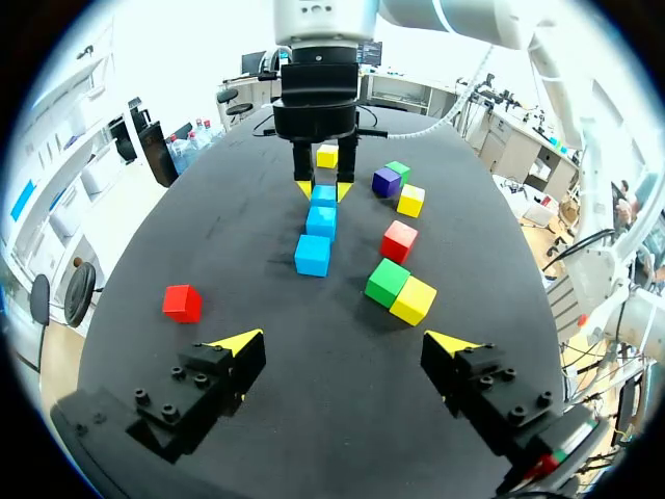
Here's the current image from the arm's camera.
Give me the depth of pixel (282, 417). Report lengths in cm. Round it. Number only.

14

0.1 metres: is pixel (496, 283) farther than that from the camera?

Yes

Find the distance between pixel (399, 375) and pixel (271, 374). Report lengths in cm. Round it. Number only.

11

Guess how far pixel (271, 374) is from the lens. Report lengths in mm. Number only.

163

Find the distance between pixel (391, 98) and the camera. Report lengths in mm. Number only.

2108

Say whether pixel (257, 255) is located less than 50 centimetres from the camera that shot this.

Yes

